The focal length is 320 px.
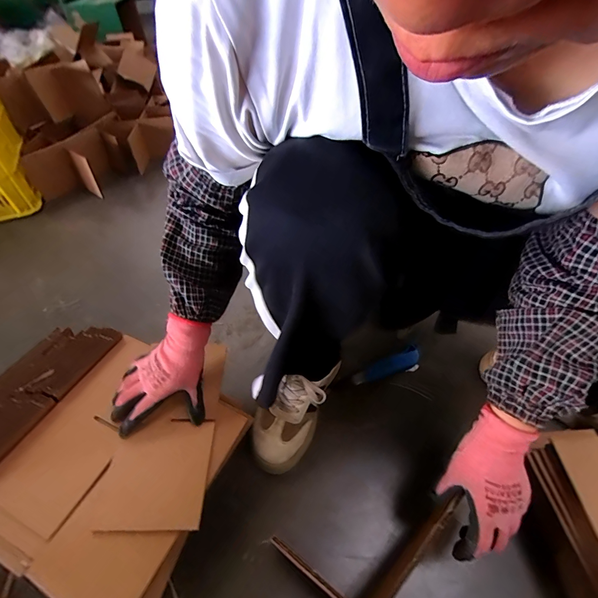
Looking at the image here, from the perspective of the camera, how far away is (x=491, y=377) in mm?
354

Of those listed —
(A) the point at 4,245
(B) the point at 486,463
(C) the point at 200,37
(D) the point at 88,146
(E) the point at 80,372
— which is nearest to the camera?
(C) the point at 200,37

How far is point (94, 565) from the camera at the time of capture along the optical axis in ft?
1.150

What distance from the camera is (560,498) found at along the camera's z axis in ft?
1.311

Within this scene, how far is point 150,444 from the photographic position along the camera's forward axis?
1.441ft

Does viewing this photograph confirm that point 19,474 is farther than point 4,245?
No

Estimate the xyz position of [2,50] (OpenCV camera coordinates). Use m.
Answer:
(-1.583, -1.323, 1.704)

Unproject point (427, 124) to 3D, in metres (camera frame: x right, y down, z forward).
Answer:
(0.075, -0.101, 0.186)

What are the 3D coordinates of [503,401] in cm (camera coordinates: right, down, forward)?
(22.0, 11.0, 34.3)

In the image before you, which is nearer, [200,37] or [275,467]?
[200,37]

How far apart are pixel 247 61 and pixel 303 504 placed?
0.536 meters

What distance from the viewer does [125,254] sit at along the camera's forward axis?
910mm

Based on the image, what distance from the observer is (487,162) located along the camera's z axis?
0.211 metres

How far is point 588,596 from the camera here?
365 millimetres

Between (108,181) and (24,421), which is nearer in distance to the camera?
(24,421)

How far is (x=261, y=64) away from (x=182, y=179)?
21.2 cm

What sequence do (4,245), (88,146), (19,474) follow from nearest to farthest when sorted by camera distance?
(19,474), (4,245), (88,146)

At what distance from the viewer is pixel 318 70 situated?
0.175 meters

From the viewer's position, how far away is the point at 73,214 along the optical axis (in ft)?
3.078

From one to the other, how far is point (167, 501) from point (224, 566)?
125mm

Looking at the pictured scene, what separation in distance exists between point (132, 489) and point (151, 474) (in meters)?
0.025

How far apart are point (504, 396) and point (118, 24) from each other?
2.556 m

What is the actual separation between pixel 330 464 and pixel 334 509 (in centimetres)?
6.2
